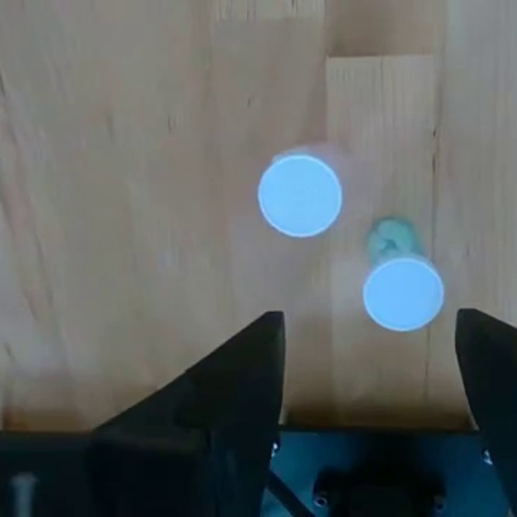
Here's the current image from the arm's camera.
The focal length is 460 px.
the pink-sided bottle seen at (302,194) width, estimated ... 2.6 cm
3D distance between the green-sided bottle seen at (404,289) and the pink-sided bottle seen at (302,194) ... 4.4 cm
